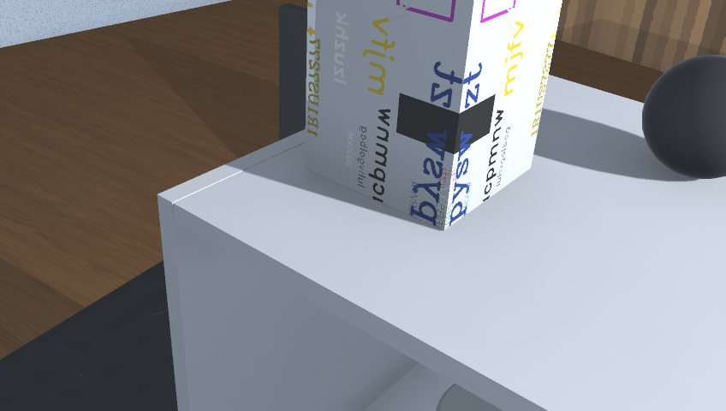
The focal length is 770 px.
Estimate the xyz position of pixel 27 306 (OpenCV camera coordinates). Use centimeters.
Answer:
(-86.5, 26.0, 197.7)

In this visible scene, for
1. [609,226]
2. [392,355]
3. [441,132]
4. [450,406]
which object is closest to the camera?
[441,132]

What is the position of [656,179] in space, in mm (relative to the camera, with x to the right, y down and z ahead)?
(138, -12, 360)

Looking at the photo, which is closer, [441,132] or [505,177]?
[441,132]

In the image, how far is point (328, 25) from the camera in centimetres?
30.7

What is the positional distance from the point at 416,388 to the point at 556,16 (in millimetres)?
321

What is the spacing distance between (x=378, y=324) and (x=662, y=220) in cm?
14.3

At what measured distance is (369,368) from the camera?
51.9 centimetres

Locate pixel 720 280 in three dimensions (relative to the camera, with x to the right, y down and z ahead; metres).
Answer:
(0.136, 0.028, 0.291)

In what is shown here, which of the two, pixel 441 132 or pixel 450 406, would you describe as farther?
pixel 450 406

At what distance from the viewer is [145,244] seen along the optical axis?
7.366ft

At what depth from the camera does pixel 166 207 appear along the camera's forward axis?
12.65 inches

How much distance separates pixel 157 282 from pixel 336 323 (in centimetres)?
26.1

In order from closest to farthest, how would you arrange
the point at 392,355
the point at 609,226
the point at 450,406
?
the point at 609,226
the point at 450,406
the point at 392,355

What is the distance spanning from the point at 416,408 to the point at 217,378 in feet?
0.648

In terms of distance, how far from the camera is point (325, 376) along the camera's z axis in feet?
1.558

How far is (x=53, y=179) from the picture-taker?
100.00 inches

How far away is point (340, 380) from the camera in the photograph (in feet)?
1.615

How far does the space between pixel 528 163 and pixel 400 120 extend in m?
0.084

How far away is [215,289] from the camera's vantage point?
0.360m

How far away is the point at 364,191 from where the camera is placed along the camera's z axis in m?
0.330

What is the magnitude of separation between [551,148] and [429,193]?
0.104 meters
